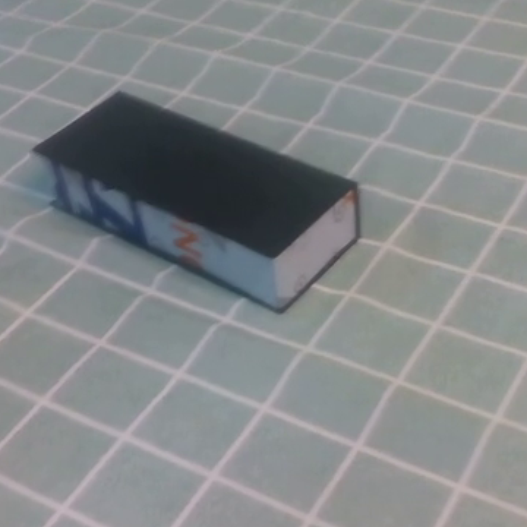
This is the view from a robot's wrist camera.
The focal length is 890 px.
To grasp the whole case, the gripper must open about 82 millimeters.
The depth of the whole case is 471 millimeters.
